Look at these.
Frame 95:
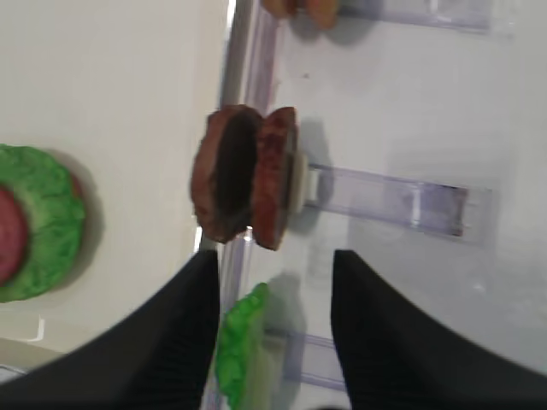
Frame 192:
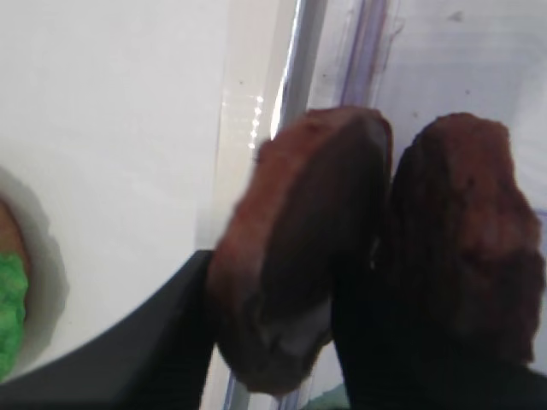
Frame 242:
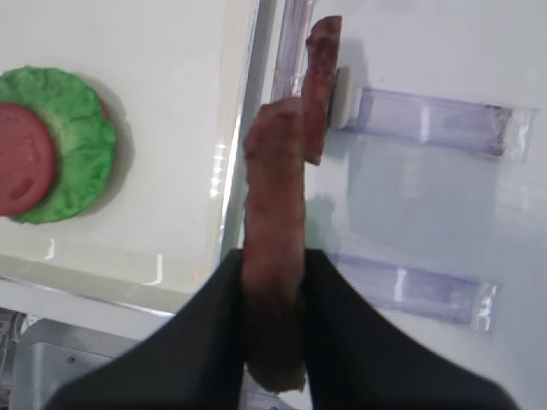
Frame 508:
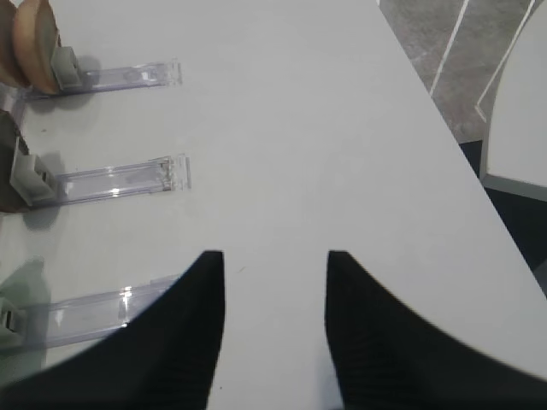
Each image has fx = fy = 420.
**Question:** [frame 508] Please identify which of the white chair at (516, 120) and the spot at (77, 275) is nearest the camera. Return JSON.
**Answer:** {"value": "spot at (77, 275)"}

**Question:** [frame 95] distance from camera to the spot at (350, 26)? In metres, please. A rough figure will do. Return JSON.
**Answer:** {"value_m": 0.31}

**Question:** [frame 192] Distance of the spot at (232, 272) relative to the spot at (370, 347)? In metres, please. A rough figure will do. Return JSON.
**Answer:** {"value_m": 0.03}

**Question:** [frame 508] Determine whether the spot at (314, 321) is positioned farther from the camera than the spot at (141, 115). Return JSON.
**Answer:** {"value": false}

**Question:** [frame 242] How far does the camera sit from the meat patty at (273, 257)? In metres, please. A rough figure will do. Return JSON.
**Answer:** {"value_m": 0.09}

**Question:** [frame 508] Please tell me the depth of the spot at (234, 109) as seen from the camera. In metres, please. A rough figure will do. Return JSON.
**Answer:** {"value_m": 0.45}

